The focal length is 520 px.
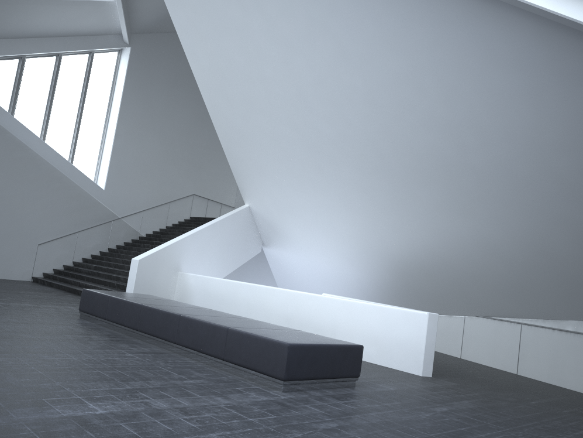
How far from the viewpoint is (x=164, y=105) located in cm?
2266

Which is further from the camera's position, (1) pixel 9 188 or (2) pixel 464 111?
(1) pixel 9 188

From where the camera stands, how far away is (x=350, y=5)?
354 inches

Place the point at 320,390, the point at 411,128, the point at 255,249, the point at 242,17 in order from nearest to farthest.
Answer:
the point at 320,390 → the point at 411,128 → the point at 242,17 → the point at 255,249

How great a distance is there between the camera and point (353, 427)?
4970mm

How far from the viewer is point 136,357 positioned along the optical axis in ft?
22.7

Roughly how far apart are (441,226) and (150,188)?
1450 cm

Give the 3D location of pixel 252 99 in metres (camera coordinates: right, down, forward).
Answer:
(-1.02, -3.09, 13.50)

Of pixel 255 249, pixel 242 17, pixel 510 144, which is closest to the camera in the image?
pixel 510 144

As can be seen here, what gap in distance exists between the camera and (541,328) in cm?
1087

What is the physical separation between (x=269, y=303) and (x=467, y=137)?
5673mm

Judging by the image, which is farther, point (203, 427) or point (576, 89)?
point (576, 89)

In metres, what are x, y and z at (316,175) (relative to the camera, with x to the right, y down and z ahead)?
(0.66, -1.14, 13.70)

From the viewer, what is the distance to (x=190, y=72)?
24.0m

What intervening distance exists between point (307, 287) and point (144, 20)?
12178mm

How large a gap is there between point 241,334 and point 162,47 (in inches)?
735

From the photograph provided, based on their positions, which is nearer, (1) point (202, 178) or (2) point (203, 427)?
(2) point (203, 427)

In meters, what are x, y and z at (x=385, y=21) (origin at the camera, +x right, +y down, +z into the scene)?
(1.57, -3.30, 8.67)

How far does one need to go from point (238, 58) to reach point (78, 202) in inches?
388

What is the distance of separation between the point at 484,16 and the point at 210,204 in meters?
19.9

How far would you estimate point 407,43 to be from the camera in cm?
865

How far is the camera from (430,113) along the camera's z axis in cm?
932

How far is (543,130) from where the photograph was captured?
7875 millimetres
